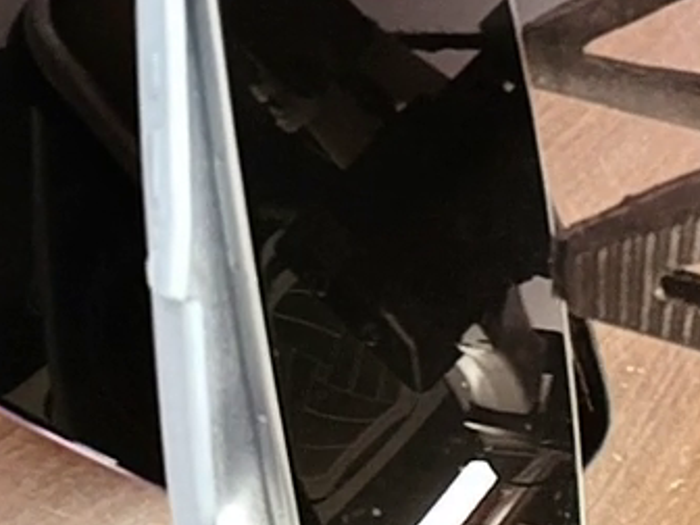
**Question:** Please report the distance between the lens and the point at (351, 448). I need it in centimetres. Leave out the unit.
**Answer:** 10.8

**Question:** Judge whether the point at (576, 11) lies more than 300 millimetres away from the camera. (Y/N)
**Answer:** N

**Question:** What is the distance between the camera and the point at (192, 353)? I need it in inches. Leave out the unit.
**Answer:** 3.7

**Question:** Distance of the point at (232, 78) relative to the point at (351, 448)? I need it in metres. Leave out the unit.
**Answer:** 0.060

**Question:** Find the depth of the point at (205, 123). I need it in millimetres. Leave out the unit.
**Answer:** 97

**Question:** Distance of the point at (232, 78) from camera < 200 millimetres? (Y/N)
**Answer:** Y

